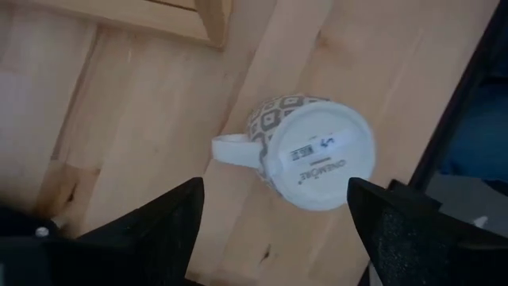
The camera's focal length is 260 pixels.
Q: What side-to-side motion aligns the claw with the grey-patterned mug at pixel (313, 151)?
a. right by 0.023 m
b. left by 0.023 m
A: a.
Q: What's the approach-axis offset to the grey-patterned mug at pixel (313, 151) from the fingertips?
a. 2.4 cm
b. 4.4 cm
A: b.
